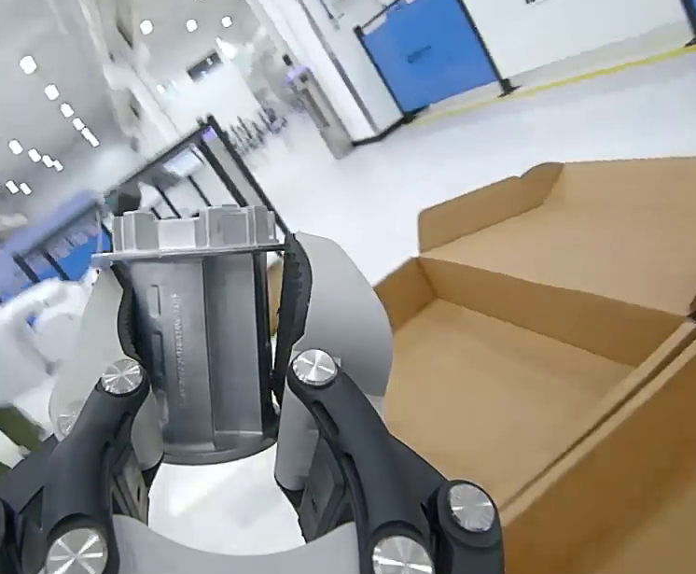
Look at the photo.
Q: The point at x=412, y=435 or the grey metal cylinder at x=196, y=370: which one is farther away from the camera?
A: point at x=412, y=435
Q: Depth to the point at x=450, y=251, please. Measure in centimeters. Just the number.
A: 57.8
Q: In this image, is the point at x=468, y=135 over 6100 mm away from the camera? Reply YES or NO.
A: NO.
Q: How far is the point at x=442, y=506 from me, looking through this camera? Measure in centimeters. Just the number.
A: 7.7
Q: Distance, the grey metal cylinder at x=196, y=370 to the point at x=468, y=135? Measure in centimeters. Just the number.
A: 368.9
